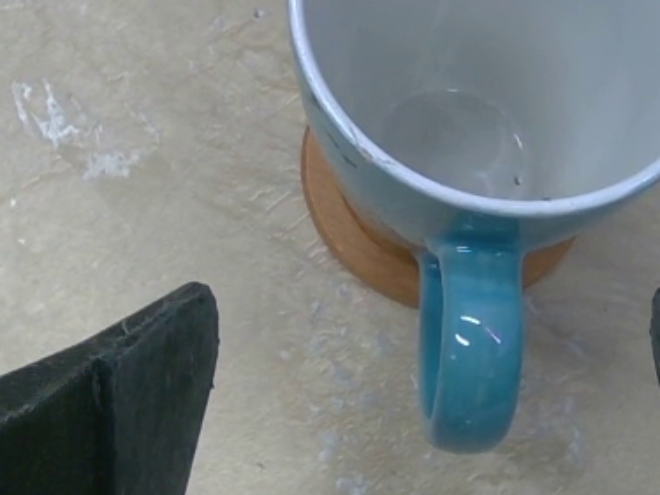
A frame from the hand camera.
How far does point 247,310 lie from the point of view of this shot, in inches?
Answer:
roughly 9.1 in
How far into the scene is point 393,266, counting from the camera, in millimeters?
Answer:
roughly 225 mm
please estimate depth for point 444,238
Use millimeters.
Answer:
roughly 141 mm
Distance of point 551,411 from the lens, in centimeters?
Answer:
roughly 22.2 cm
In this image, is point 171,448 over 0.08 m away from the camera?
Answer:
yep
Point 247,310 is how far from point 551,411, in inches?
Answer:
roughly 3.7 in
